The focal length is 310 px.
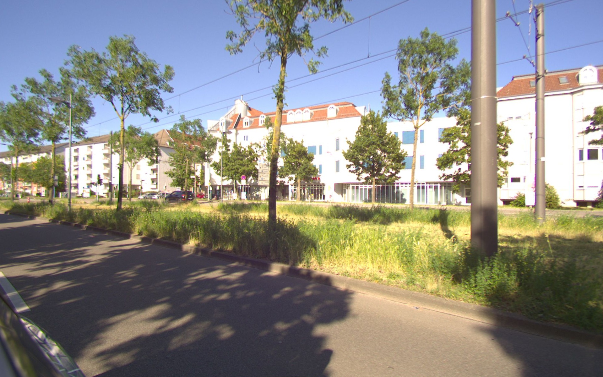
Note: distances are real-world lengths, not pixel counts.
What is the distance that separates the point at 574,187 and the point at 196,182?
52823 millimetres

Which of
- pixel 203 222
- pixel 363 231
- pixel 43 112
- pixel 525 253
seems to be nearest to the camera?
pixel 363 231

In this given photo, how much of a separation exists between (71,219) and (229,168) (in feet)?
103

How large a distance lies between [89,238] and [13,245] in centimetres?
185

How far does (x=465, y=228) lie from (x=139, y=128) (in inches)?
1313

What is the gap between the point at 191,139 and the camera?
27939 mm

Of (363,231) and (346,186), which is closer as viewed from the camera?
(363,231)

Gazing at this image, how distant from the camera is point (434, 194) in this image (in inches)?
1607

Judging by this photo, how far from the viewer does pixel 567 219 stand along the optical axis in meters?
10.5

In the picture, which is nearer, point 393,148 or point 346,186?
point 393,148

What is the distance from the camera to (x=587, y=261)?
224 inches

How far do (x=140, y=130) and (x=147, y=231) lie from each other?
28.2m

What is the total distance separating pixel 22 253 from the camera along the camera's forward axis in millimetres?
7748

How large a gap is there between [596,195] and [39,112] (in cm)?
4971

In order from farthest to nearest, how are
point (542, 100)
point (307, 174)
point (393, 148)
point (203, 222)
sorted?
1. point (307, 174)
2. point (393, 148)
3. point (542, 100)
4. point (203, 222)

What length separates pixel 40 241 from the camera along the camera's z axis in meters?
9.73

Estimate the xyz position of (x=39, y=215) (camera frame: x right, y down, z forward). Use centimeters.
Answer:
(-1460, 155, 1777)

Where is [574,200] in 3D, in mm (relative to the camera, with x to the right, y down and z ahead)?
(30817, 1411, 34742)

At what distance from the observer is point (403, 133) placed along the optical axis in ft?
139

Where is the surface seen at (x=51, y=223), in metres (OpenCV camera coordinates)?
(-11.88, 1.71, 15.17)

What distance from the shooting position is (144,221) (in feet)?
33.3

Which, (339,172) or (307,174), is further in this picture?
(339,172)

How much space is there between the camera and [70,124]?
54.8 feet
